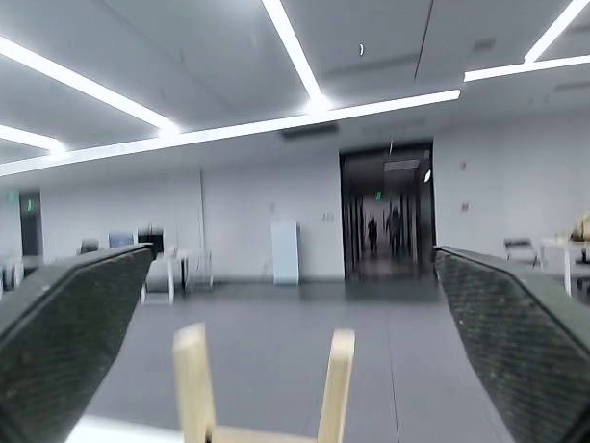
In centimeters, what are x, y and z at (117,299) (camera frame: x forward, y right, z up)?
(7.7, -4.7, -2.1)

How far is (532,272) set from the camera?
0.206 ft

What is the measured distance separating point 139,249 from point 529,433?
0.346 feet

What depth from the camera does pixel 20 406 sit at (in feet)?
0.160

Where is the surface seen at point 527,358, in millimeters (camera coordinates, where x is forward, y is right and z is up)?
(56, 45, -27)

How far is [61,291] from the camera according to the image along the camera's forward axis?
0.191 feet

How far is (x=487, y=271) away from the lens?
0.227ft

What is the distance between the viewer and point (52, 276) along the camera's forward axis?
6.1 cm

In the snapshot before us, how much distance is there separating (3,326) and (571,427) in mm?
99

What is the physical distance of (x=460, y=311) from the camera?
0.261 feet

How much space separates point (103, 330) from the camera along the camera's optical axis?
0.070 m

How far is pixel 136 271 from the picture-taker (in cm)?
8.6

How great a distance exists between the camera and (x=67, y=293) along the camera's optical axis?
60 millimetres

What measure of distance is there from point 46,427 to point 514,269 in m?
0.101

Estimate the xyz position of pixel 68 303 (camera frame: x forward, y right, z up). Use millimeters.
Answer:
(60, -47, -17)
